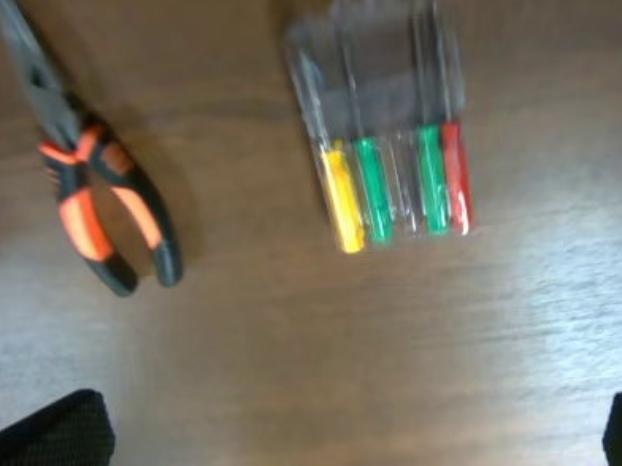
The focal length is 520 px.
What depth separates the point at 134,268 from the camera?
30.8 cm

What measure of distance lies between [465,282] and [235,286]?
13.1 centimetres

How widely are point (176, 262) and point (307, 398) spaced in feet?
0.413

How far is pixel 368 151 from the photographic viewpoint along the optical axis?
24.5 centimetres

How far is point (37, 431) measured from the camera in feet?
0.258

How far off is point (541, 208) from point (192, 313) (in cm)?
20.8

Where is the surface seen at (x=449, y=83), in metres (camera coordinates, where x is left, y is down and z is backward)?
(-0.065, -0.070, -0.234)

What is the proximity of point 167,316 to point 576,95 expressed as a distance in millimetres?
256

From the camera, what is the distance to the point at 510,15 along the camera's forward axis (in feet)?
0.713

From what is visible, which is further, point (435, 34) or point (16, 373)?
point (16, 373)

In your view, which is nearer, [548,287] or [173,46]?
[173,46]

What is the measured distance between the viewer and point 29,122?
0.899 feet

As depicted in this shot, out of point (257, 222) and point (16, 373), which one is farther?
point (16, 373)

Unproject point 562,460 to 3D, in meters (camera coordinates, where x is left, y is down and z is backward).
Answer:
(-0.169, 0.153, -0.332)

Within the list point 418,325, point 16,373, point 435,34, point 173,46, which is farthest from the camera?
point 16,373

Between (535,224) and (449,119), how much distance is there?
0.241 feet

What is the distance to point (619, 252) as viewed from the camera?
0.852 ft

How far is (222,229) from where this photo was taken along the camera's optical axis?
0.941 feet

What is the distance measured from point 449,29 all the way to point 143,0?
0.455 ft

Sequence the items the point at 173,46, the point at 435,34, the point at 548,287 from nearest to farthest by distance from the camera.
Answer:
the point at 435,34 < the point at 173,46 < the point at 548,287

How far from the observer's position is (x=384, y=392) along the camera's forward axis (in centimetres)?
32.5

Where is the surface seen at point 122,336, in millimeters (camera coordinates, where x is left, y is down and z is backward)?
(116, 65, -332)

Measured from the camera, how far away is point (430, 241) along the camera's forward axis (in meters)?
0.273
